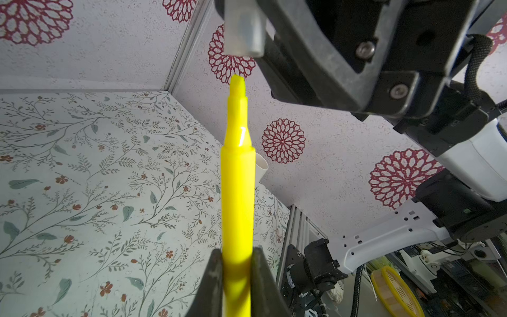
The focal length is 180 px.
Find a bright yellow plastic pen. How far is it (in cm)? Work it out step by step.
Position in the image: (238, 152)
Edge pixels: (221, 195), (254, 195)
Span in pixels = 254 - 221 = 33 px
True span ≈ 1.3 cm
Distance from the camera = focal length × true span / span in pixels = 180 × 1.3 / 33 = 7.1 cm
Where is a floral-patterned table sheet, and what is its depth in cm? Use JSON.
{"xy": [109, 161], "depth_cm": 40.7}
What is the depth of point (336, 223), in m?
0.717
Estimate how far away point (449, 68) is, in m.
0.079
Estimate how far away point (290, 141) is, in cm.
69.5
